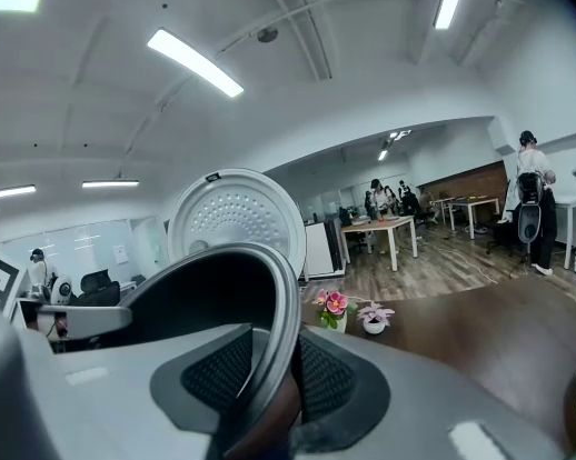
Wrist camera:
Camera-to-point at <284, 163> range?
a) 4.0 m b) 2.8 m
b
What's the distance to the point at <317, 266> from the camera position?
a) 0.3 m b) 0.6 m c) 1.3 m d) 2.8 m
d
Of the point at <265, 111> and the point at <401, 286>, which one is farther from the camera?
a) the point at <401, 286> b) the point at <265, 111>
b
